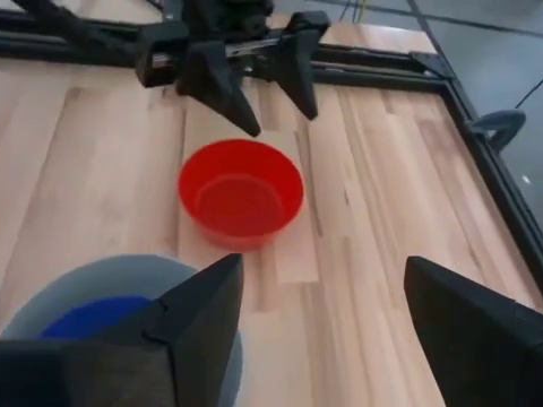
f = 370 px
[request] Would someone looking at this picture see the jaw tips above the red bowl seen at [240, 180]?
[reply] no
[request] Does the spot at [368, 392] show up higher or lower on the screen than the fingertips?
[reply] lower
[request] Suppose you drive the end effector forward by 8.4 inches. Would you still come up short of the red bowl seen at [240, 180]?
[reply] yes
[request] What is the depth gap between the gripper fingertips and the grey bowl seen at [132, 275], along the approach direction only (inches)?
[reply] approximately 5.8 inches
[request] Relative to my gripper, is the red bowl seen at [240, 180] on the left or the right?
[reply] left
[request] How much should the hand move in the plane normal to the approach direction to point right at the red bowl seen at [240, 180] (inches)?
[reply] 2.9 inches to the left, 2.4 inches down
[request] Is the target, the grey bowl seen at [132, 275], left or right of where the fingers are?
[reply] left
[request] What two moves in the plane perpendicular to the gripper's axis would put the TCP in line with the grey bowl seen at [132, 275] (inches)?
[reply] 5.3 inches to the left, 3.6 inches down
